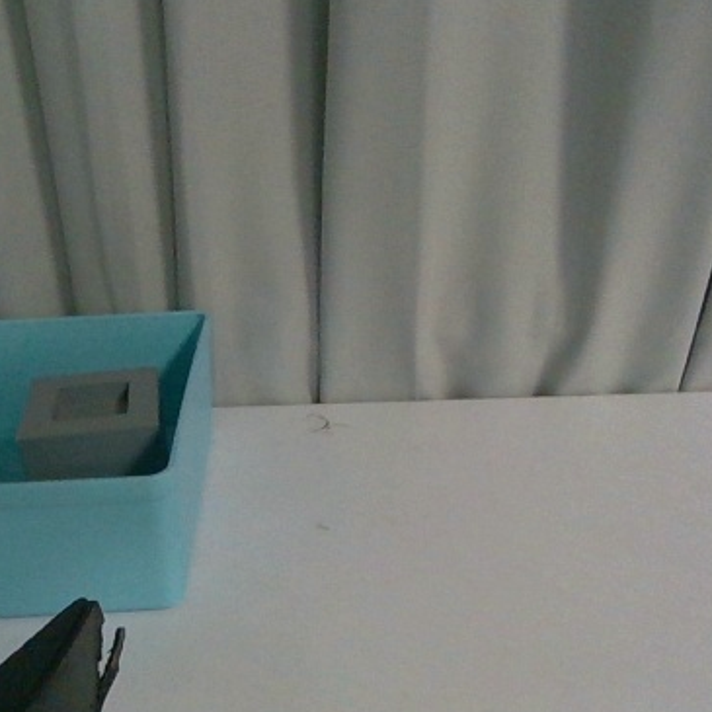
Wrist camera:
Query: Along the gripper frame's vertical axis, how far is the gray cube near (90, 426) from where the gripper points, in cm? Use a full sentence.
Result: In the gripper's frame, the vertical correction needed to align with the gray cube near (90, 426) is 17.7 centimetres down.
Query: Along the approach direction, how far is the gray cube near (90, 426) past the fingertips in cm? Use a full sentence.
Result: Depth-wise, along the approach, the gray cube near (90, 426) lies in front of the fingers by 35.6 centimetres.
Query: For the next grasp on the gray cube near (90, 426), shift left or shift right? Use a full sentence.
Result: In this image, the gray cube near (90, 426) sits on the gripper's left.
